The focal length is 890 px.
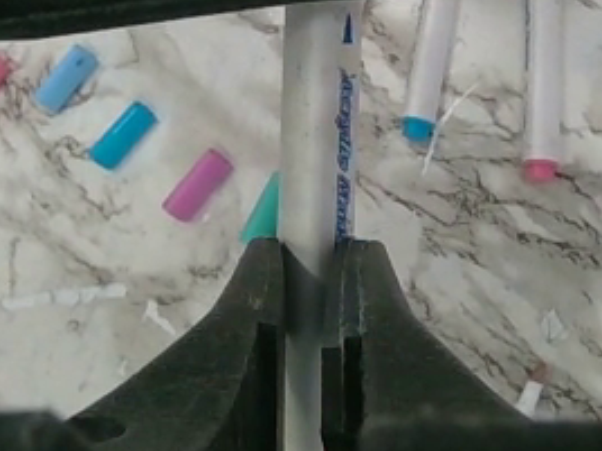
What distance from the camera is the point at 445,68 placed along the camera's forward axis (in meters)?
0.330

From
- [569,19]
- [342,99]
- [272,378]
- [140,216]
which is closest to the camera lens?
[272,378]

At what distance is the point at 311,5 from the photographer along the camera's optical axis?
0.134m

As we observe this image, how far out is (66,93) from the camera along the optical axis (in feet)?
1.285

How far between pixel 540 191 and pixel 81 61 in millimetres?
206

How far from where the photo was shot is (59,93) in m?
0.391

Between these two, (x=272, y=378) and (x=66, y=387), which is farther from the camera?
(x=66, y=387)

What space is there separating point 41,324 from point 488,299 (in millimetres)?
192

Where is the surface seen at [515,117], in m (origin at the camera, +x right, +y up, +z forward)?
(0.079, 0.040, 0.319)

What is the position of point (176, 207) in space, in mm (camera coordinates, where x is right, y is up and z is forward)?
(-50, 8, 360)

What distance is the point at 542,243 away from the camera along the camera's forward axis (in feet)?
1.017

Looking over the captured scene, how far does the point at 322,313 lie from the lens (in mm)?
134

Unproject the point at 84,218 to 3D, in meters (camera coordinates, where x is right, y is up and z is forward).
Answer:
(-0.092, 0.004, 0.387)

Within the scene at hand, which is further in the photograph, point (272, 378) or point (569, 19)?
point (569, 19)

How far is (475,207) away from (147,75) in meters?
0.155

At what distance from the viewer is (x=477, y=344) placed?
0.315 metres

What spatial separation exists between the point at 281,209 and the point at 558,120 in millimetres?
189

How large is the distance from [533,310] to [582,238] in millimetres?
30

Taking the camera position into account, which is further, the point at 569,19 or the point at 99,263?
the point at 99,263

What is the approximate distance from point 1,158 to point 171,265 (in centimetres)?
10.4

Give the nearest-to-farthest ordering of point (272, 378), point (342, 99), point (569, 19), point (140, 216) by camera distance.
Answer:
1. point (272, 378)
2. point (342, 99)
3. point (569, 19)
4. point (140, 216)

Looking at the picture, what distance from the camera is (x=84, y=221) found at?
1.270 ft

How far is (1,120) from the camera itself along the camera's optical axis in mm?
411
